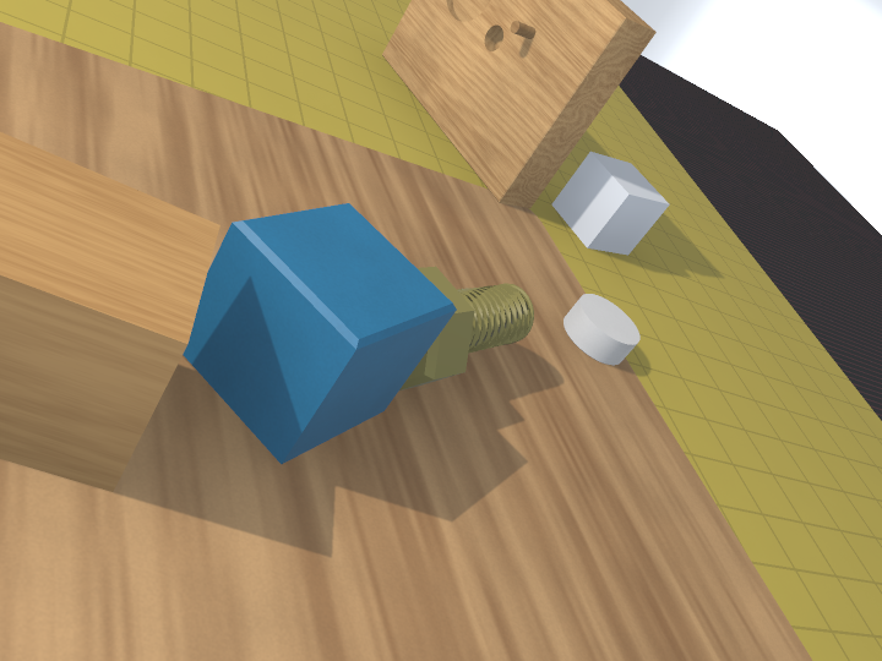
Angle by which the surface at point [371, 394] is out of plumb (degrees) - 0°
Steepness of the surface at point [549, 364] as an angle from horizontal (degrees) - 0°
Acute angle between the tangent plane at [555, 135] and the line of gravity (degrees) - 0°
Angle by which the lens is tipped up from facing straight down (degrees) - 59°
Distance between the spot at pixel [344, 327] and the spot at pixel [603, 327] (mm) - 160 mm
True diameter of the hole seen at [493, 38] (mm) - 12 mm
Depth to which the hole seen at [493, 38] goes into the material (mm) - 7 mm
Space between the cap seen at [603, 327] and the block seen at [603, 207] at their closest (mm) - 66 mm
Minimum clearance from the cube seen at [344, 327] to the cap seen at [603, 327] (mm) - 113 mm
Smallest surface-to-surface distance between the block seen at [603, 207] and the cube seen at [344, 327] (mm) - 196 mm
